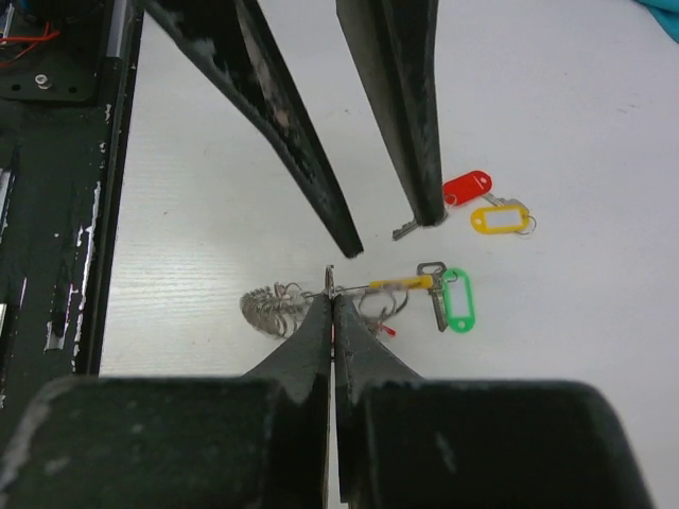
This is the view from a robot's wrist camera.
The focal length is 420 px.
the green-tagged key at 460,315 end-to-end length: 48 millimeters
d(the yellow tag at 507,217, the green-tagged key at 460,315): 93 millimeters
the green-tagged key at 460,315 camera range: 306 millimeters
